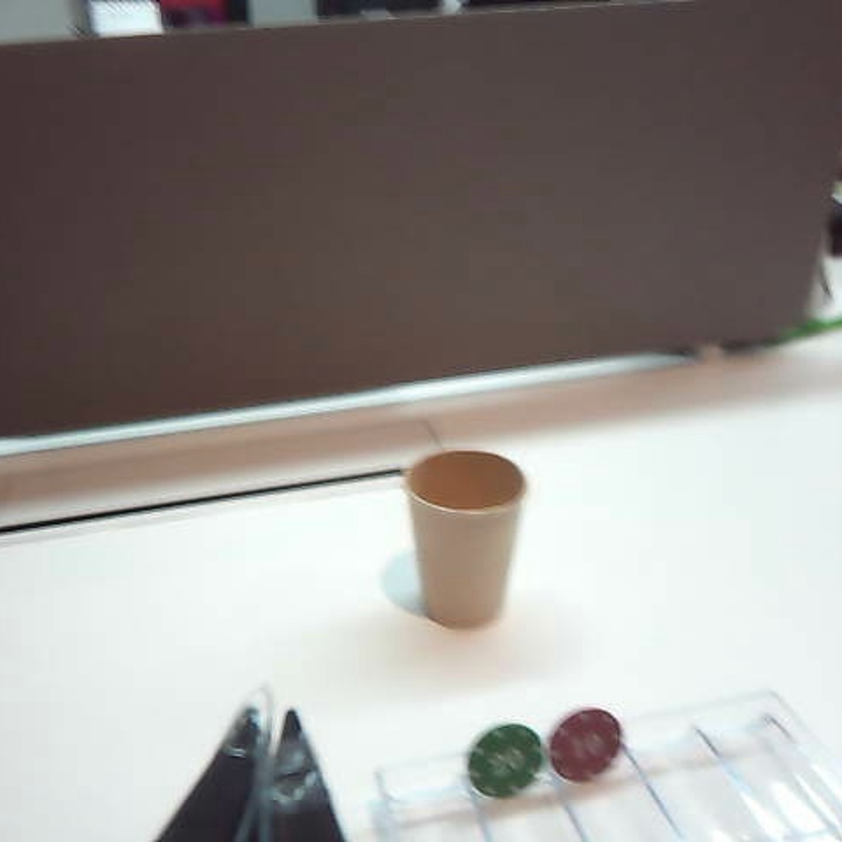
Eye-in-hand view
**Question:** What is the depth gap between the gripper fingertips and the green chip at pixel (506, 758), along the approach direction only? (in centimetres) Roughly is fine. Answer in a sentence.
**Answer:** The forward offset of the green chip at pixel (506, 758) from the gripper's fingertips along the tool axis is 19cm.

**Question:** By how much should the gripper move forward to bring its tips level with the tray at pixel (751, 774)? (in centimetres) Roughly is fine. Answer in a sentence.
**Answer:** To be level with the tray at pixel (751, 774), the gripper must still advance 19cm.

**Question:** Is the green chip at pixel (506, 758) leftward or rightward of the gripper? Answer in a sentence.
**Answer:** In the photo, the green chip at pixel (506, 758) is found to the right of the gripper.

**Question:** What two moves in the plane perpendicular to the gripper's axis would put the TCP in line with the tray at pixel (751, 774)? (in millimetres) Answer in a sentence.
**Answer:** To line the gripper up with the tray at pixel (751, 774) in its own frame, it should move 202mm to the right and 253mm down.

